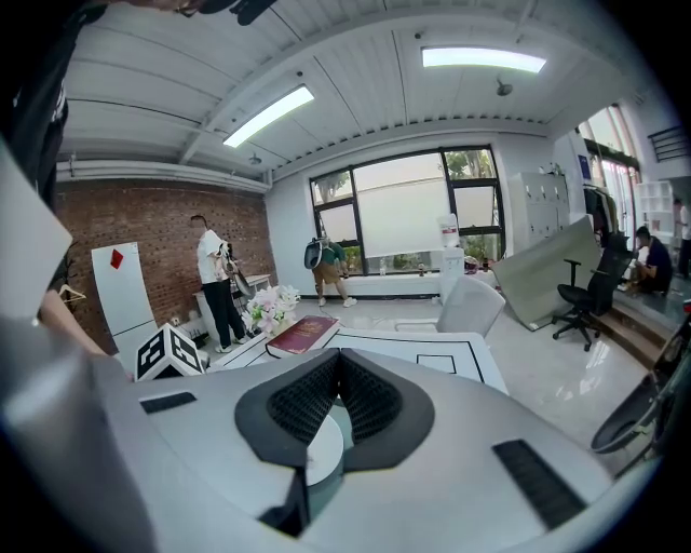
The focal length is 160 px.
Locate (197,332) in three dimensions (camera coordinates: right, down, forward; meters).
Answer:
(-2.338, 0.956, 2.001)

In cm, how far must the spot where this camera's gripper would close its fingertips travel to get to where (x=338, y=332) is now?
51.5

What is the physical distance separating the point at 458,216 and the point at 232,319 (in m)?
3.894

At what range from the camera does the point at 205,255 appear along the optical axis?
1.557m

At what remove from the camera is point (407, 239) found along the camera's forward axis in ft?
9.344

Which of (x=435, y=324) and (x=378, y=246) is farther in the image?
(x=378, y=246)

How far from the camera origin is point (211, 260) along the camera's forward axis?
5.239 feet

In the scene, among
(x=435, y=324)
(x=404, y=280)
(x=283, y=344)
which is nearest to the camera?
(x=283, y=344)

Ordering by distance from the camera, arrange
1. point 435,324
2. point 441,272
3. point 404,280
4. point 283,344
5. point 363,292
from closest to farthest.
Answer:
point 283,344, point 435,324, point 441,272, point 404,280, point 363,292

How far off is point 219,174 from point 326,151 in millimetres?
1962

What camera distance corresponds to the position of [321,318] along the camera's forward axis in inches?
24.65

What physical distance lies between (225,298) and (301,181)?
2.687 m

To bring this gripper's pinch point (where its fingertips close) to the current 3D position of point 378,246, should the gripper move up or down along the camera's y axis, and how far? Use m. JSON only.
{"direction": "up", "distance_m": 0.549}

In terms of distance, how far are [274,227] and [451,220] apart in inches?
139.71

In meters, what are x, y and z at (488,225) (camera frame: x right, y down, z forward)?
(2.561, -0.834, 2.250)

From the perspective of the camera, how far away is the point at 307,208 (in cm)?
321.8

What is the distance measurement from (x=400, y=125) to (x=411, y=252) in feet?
7.299

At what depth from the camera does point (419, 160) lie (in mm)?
2451

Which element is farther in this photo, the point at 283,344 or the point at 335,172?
the point at 335,172

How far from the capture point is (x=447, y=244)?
2082mm

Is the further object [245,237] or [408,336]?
[245,237]

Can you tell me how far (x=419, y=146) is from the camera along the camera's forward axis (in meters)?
2.269

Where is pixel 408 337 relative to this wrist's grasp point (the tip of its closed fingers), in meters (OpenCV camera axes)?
(0.220, 0.159, 0.382)

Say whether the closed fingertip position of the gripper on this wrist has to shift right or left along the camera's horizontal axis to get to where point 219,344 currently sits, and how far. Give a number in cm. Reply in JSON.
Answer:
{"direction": "left", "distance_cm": 184.3}

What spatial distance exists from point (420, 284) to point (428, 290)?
0.163 meters

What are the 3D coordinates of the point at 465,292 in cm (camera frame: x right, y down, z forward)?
(64.5, 10.4, 73.6)

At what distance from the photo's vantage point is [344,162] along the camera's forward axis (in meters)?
2.781
